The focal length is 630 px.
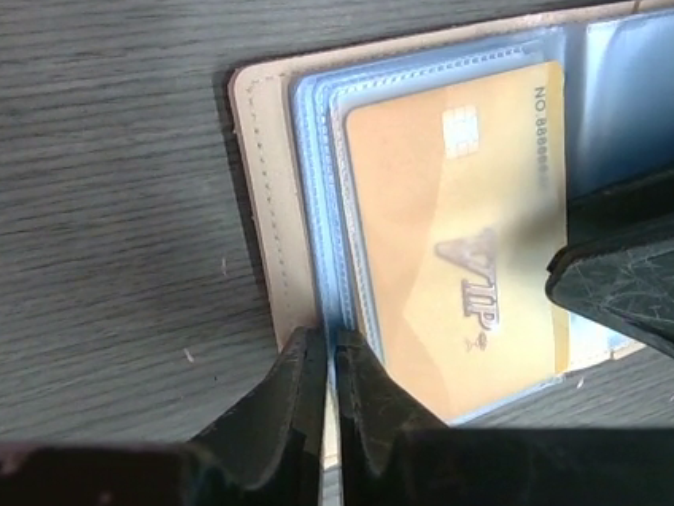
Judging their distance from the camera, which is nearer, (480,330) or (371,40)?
(371,40)

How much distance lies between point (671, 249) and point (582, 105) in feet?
0.142

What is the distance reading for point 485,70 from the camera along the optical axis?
142 mm

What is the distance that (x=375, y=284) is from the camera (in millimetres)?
147

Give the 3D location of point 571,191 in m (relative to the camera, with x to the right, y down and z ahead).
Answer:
(0.060, -0.016, 0.159)

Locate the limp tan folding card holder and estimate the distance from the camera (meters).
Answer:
(255, 199), 0.134 meters

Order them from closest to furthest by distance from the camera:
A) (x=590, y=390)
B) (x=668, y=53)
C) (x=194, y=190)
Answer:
(x=194, y=190)
(x=668, y=53)
(x=590, y=390)

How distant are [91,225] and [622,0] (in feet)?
0.454

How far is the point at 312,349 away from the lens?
12.7 cm

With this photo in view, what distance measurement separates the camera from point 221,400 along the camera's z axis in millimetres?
148

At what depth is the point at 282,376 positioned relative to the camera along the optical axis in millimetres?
108

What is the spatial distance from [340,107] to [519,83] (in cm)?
4.4

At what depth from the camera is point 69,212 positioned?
0.401 feet

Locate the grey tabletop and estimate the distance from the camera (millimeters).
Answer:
(24, 72), 112 millimeters

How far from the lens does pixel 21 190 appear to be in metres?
0.118

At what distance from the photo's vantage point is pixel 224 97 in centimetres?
12.7

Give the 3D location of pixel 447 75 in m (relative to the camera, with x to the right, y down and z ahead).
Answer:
(0.025, -0.039, 0.139)

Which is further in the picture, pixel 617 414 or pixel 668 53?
pixel 617 414

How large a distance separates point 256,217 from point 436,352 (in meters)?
0.058
